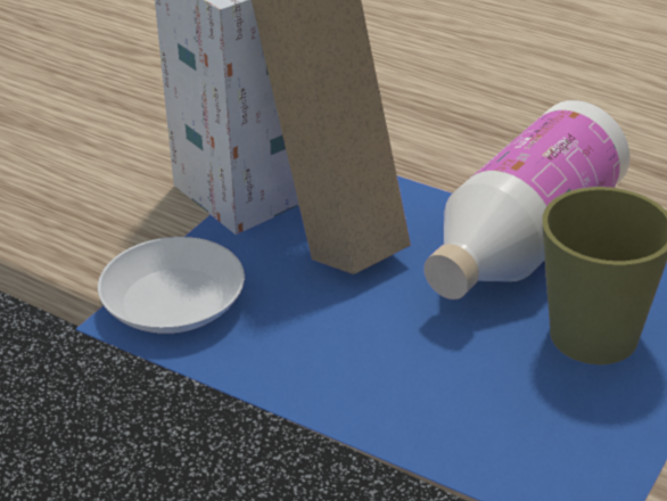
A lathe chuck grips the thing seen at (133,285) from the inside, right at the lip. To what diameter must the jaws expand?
8.4 cm.

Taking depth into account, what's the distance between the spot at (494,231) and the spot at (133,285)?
22.5 cm.

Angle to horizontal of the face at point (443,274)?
90 deg.

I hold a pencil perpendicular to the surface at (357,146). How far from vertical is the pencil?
72 deg.

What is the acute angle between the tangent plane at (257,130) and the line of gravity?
0 deg.

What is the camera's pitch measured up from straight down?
53 deg.

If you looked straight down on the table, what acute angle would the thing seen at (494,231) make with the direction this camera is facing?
37 deg.

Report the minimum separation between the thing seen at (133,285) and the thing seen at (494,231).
10.9 cm.

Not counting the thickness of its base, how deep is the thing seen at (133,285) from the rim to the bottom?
1.5 cm.

